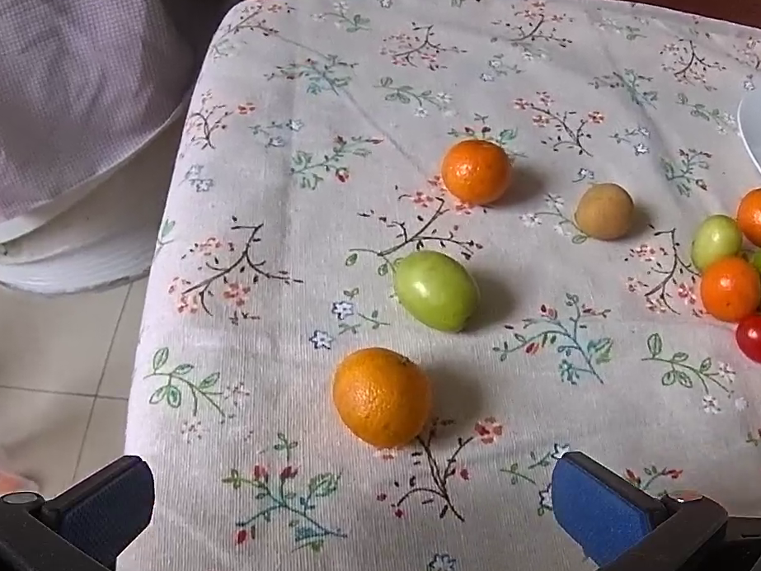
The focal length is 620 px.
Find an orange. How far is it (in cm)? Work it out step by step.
Location: (381, 396)
Edges: (336, 369), (427, 425)
Span in the image = sqrt((427 - 336)**2 + (425 - 369)**2) = 107 px
Actual span ~ 3.6 cm
Distance = focal length * actual span / span in the image = 620 * 3.6 / 107 = 20.9 cm
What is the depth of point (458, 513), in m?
0.20
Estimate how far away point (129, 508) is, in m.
0.12
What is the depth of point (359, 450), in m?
0.21
